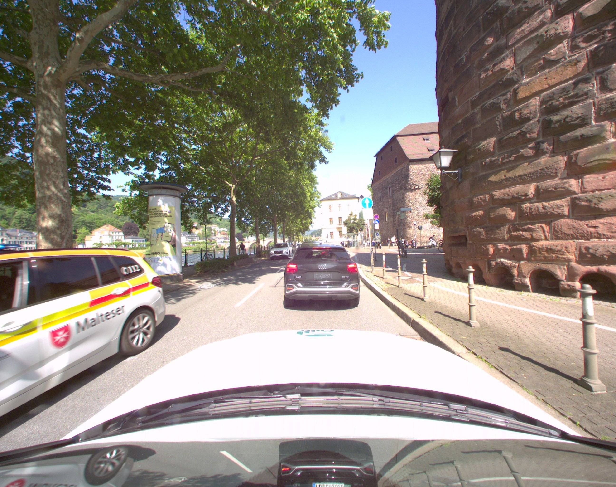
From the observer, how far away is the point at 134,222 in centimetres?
1928

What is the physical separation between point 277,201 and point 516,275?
109 feet

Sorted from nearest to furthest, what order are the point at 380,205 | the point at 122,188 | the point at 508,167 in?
the point at 508,167, the point at 122,188, the point at 380,205

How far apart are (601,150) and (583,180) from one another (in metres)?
0.53

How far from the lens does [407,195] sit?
130 feet

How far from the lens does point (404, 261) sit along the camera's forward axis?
13304 mm

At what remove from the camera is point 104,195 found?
12645 millimetres

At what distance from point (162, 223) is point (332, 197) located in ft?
205

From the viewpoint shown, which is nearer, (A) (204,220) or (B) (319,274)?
(B) (319,274)

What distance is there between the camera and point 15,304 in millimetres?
2064

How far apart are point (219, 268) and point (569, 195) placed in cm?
1453

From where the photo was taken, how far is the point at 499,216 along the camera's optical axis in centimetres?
546

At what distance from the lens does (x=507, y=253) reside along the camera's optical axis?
541 centimetres

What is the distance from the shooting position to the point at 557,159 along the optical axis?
4588mm

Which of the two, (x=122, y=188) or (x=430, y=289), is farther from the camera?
(x=122, y=188)

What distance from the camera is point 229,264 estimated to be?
15.6 metres

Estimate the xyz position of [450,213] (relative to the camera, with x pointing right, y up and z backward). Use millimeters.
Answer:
(4372, 889, -7272)

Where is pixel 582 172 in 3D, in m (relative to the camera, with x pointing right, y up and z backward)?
(5.07, 1.29, -4.33)

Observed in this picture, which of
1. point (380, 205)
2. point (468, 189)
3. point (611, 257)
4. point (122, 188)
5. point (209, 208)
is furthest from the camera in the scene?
point (380, 205)

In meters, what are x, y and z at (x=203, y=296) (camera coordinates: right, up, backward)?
(-3.45, -1.68, -7.28)

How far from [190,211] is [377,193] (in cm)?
4167

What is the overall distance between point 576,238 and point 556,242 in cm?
27

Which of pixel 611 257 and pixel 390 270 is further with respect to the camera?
pixel 390 270
